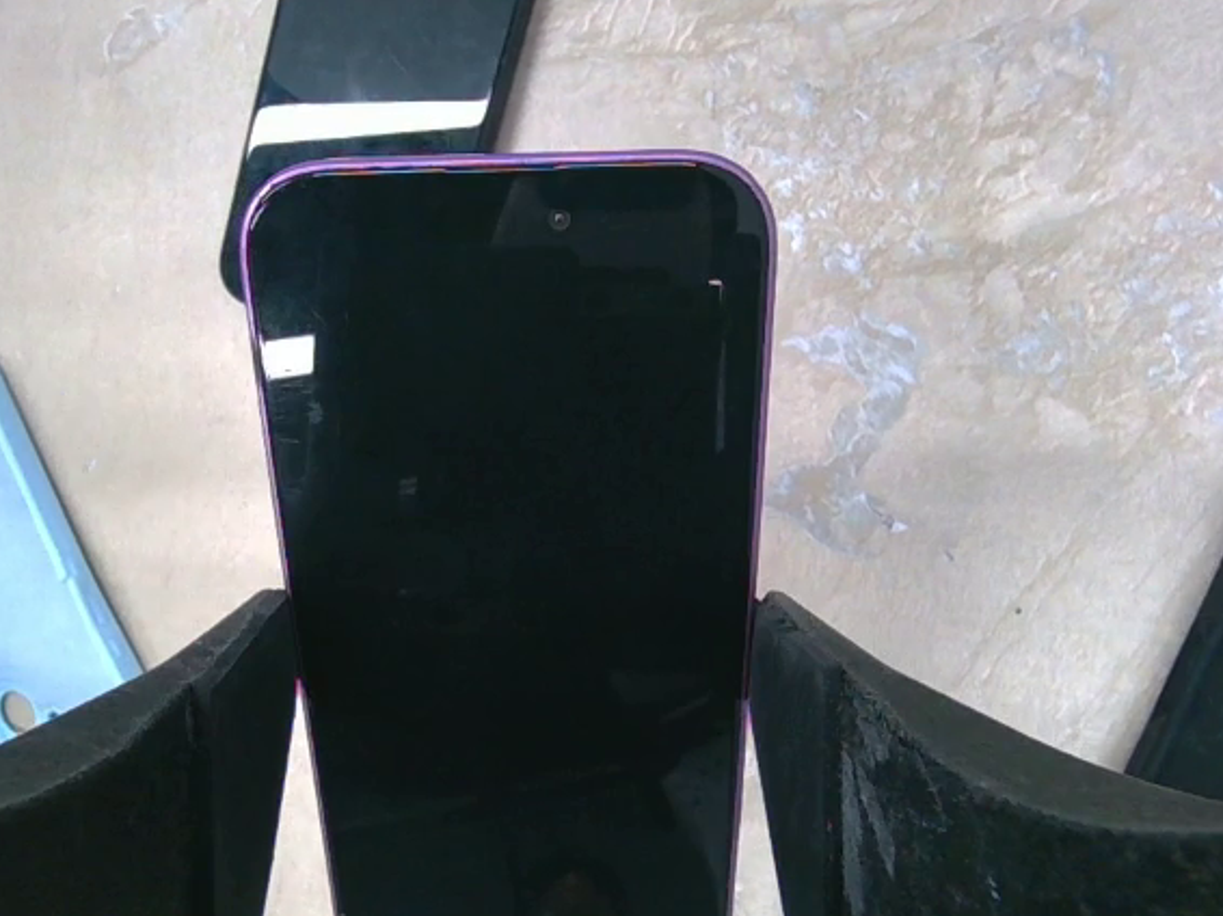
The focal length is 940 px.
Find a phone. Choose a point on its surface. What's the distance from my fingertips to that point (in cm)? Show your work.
Where the fingertips would meet: pixel (525, 610), depth ≈ 15.0 cm
Phone: pixel (511, 521), depth ≈ 13.5 cm
Ahead = object depth - fingertip depth = 13.5 - 15.0 = -1.5 cm
Right of the fingertips ≈ -0.2 cm
Down from the fingertips ≈ -1.4 cm
Straight-line distance = √(ahead² + right² + down²) = √((-1.5)² + (-0.2)² + (-1.4)²) = 2.1 cm
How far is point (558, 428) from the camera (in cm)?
13.0
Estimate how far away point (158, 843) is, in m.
0.089
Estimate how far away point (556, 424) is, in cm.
13.0
